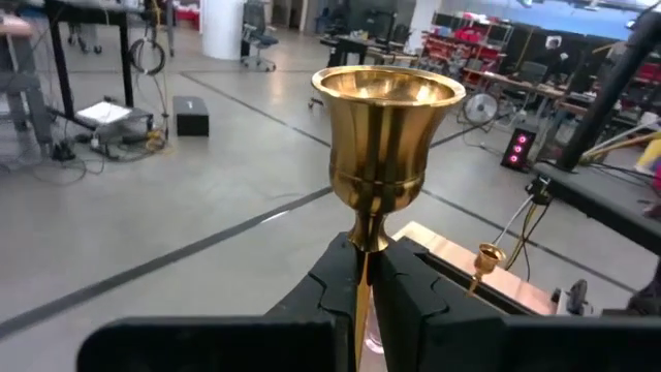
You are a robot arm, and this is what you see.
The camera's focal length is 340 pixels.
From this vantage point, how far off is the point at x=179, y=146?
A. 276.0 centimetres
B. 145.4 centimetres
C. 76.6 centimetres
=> A.
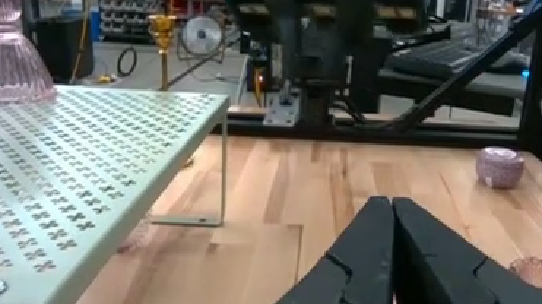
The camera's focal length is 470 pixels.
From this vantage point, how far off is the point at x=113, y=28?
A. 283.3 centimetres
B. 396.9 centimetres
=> B.
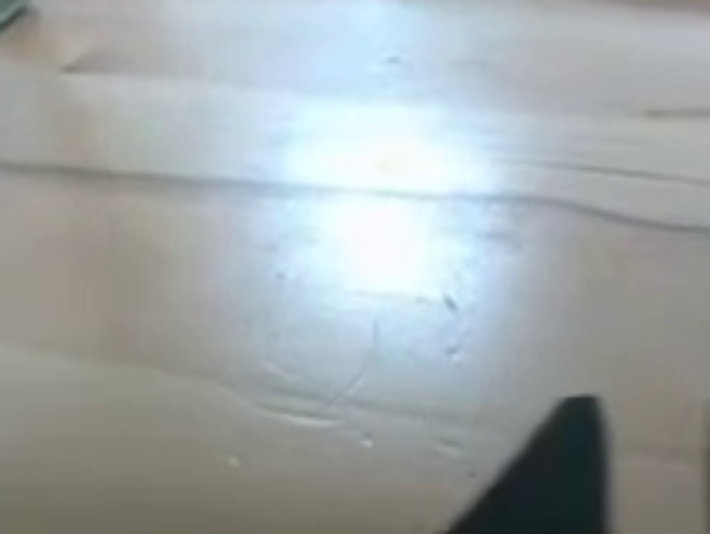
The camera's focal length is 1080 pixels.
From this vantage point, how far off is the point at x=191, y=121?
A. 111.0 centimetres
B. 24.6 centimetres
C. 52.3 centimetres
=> B.
